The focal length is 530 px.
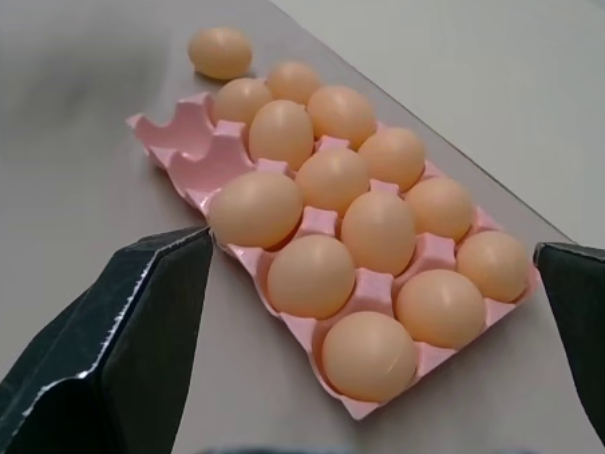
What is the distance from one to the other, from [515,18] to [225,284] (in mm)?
483

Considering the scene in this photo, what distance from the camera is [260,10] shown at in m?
0.519

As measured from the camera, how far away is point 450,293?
0.242 meters

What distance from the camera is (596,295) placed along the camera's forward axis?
7.9 cm

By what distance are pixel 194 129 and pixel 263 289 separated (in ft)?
0.455

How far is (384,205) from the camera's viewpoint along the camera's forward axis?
270 millimetres

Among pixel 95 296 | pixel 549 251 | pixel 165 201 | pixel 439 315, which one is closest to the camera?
pixel 95 296

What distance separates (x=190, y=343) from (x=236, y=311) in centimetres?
19.0

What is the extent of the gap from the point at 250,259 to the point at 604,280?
19.4 centimetres

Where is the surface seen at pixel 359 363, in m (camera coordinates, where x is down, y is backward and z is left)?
(0.057, -0.220, -0.024)

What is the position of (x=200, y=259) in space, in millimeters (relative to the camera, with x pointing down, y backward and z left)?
(6, -96, 18)

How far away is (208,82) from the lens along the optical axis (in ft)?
1.377

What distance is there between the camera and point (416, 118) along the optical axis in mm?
417

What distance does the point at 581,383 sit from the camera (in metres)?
0.084

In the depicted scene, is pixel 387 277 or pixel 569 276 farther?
pixel 387 277

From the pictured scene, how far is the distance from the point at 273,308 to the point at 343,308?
33mm

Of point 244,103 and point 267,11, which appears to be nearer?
point 244,103

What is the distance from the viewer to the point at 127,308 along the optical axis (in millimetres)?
66

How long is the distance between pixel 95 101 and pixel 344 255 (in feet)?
0.790

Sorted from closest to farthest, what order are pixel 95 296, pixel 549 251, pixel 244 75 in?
pixel 95 296
pixel 549 251
pixel 244 75

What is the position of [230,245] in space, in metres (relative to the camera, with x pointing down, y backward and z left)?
(0.009, -0.263, 0.035)

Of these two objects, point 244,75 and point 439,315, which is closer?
point 439,315

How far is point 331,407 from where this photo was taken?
0.246m
